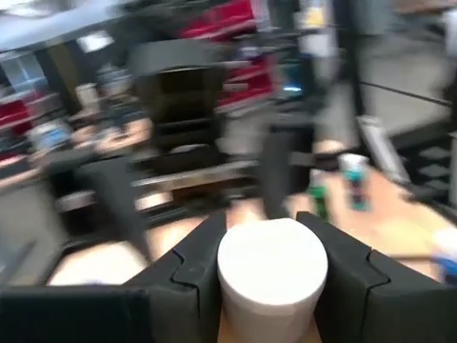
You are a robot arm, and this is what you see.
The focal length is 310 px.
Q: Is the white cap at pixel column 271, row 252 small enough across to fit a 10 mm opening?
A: no
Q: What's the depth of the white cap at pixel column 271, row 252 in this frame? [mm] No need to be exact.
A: approximately 75 mm
